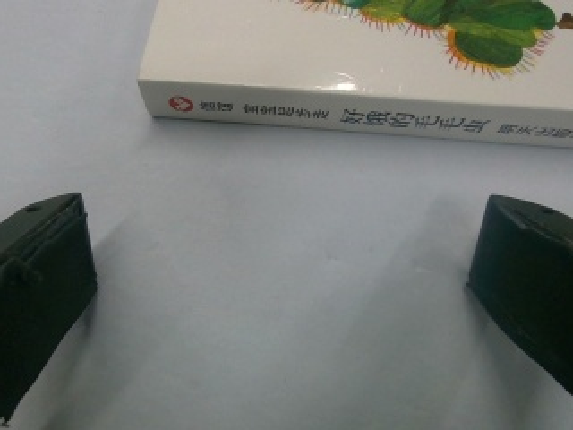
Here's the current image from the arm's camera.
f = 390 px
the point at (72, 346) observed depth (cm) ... 8.6
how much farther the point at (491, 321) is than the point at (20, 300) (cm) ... 3.8
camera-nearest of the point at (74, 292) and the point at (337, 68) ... point at (74, 292)
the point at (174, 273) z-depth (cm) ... 9.4
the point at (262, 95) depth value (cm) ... 10.2
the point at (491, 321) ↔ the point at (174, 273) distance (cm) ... 7.7
